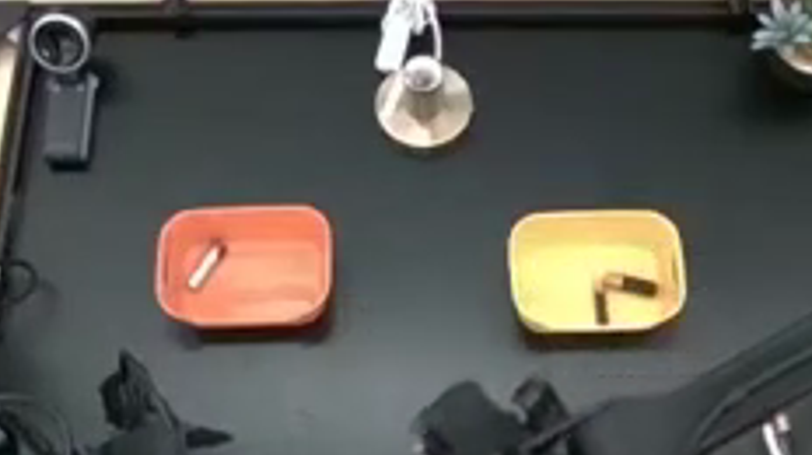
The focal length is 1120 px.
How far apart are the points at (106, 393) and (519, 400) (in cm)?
33.2
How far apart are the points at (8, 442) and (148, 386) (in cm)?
14.4
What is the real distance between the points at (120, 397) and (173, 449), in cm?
9.0
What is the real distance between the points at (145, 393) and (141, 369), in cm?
2.0
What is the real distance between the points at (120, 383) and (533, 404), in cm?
32.5
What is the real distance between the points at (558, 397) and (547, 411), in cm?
1.5
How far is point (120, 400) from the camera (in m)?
0.88
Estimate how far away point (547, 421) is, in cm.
87.2
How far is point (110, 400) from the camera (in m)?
0.89
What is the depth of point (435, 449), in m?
0.78
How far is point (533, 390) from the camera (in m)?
0.87
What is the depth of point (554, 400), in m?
0.88
